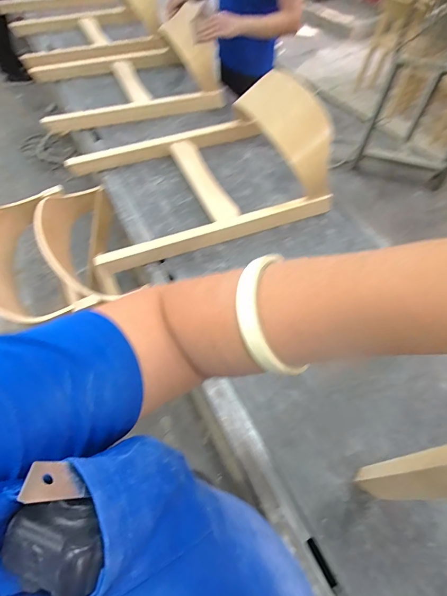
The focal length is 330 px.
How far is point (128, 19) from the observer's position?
5.980ft

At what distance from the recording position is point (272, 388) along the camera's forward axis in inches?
29.20

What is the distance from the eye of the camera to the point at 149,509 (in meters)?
0.175

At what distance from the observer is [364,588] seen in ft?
1.866

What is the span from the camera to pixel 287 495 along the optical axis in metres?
0.633

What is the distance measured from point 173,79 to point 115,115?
42.9 cm

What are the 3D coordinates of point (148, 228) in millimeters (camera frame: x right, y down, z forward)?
(-231, -215, 1033)

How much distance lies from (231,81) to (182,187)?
0.837m

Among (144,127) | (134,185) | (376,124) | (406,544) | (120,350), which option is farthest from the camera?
(376,124)

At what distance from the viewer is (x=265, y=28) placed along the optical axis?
125.4cm

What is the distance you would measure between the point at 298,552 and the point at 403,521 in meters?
0.203

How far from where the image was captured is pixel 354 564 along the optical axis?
0.583 m

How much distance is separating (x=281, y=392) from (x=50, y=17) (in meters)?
2.542

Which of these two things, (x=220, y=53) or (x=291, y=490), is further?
(x=220, y=53)

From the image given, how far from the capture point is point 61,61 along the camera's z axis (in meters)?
1.659

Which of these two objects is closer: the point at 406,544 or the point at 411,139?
the point at 406,544

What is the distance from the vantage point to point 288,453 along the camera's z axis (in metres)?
0.677

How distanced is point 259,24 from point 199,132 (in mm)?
442

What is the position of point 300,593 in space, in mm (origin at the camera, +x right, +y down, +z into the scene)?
(67, 257, 292)

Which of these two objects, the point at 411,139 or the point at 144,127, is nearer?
the point at 144,127

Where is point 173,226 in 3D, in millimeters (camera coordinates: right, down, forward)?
(-156, -224, 1045)

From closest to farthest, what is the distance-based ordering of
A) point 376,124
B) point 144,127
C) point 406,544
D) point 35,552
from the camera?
1. point 35,552
2. point 406,544
3. point 144,127
4. point 376,124

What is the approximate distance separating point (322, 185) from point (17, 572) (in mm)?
1052
